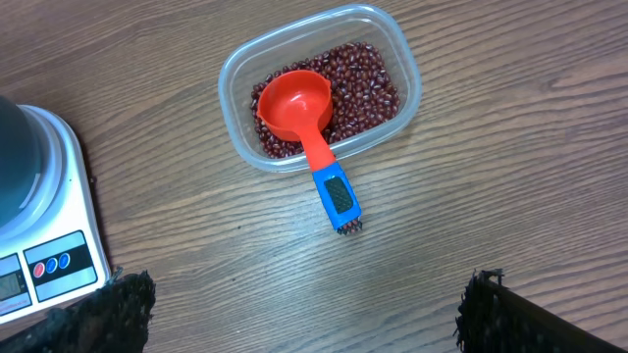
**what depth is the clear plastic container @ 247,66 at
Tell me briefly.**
28.0 centimetres or so.

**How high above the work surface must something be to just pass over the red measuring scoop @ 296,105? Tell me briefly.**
Its top is 9.3 centimetres up.

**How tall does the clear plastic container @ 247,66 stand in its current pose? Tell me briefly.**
I'd say 7.4 centimetres.

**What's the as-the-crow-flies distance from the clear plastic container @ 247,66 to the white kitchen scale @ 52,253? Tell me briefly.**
About 27.3 centimetres apart.

